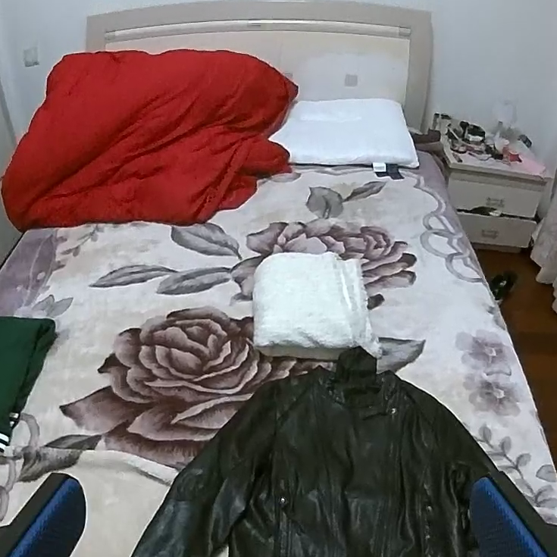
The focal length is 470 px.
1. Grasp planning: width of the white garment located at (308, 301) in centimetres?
25.4 cm
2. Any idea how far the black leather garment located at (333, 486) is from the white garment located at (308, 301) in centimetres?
40.6 cm
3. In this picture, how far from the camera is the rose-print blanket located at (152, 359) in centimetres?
103.1 cm
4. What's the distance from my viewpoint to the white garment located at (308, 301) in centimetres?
102.9 cm
